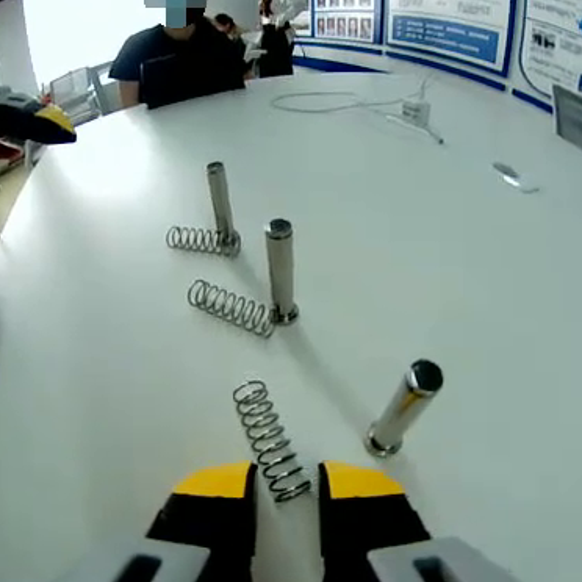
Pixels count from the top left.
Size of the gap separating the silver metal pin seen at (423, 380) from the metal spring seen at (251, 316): 7.0 cm
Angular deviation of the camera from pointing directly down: 45 degrees
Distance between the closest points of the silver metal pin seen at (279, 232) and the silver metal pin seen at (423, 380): 7.1 cm
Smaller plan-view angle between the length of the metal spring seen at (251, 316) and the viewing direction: 60 degrees
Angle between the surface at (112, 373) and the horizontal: 0 degrees
